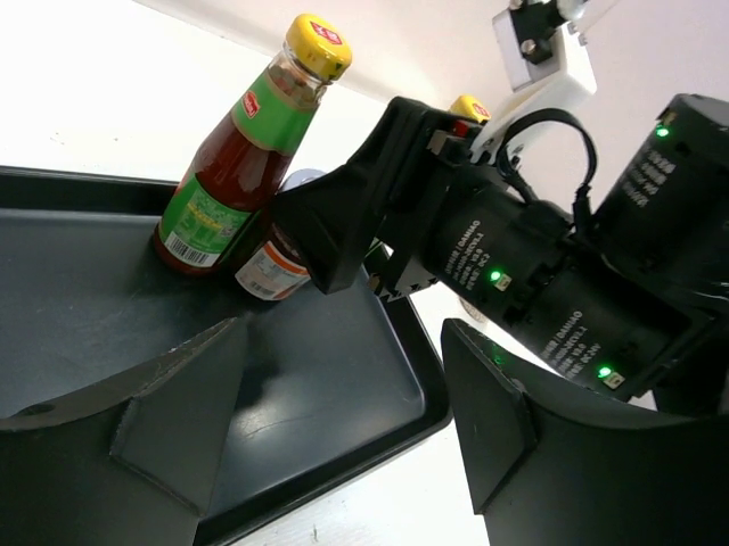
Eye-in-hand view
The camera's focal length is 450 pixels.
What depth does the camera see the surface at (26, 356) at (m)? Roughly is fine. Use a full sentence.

In camera coordinates, the surface at (26, 356) has a depth of 0.23 meters.

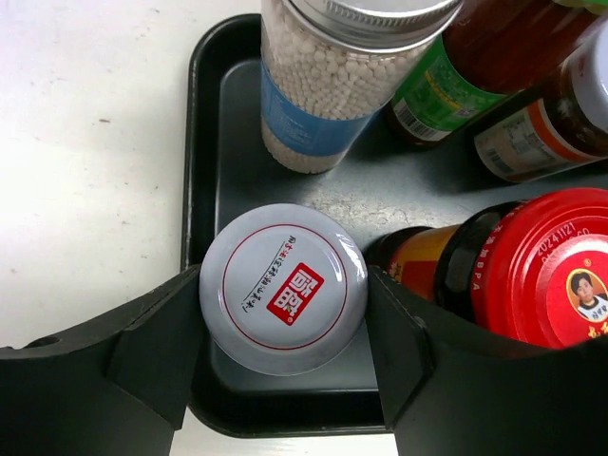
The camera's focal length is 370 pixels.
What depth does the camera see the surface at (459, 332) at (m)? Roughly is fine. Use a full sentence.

In camera coordinates, the surface at (459, 332) has a depth of 0.08 meters.

